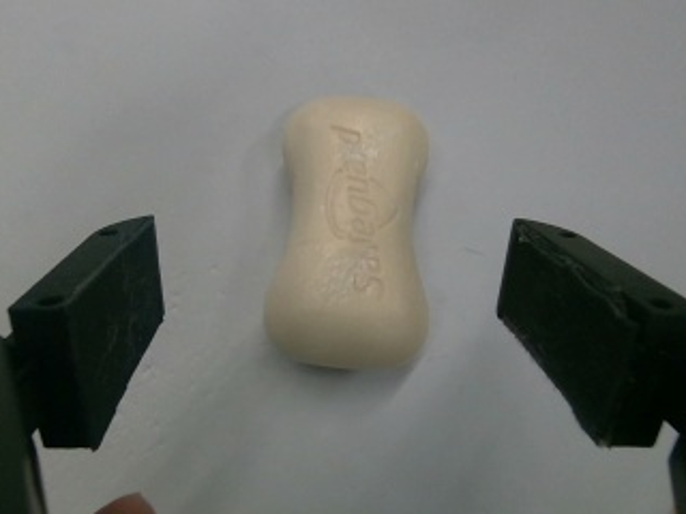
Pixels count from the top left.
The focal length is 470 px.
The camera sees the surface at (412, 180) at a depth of 0.153 m.
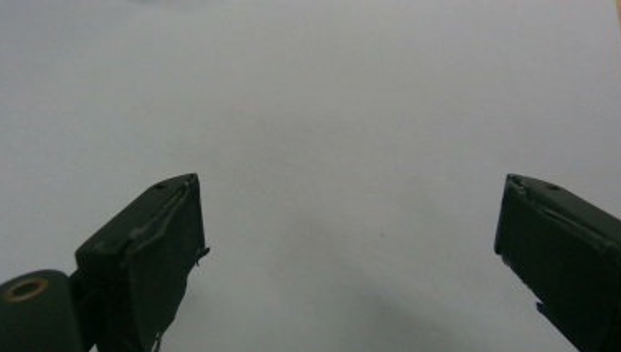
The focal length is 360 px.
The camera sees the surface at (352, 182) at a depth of 0.161 m.
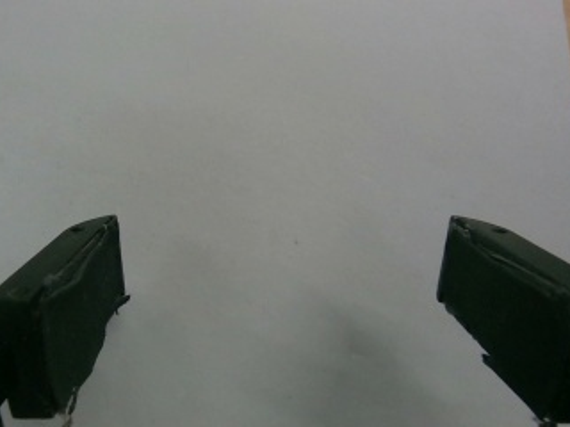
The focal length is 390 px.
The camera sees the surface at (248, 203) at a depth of 0.140 m.
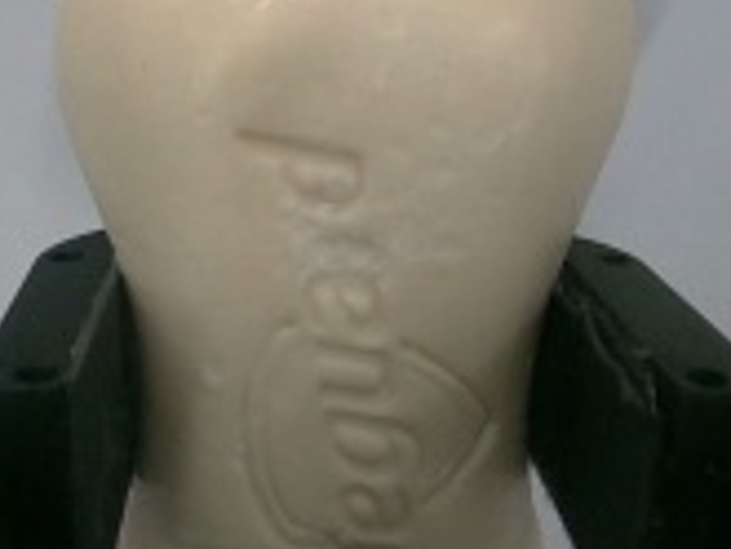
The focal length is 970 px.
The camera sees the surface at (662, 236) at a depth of 0.192 m.
